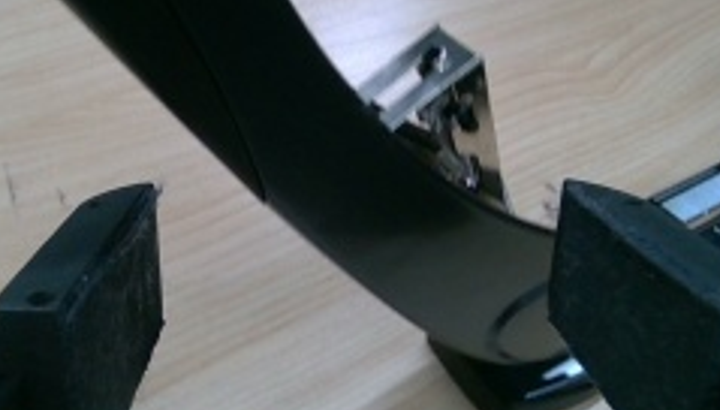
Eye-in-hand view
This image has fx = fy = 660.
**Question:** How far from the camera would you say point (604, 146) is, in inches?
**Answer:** Roughly 13.3 inches from the viewpoint.

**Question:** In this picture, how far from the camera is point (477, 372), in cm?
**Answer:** Its depth is about 22.8 centimeters.

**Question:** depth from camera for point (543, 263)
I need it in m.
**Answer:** The camera is 0.148 meters from point (543, 263).

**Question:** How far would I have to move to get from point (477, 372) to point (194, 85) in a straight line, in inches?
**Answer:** Around 6.7 inches.

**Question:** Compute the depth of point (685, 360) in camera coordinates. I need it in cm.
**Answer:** The camera is 7.7 centimeters from point (685, 360).

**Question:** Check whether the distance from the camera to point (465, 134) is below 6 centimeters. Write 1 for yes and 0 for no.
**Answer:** 0

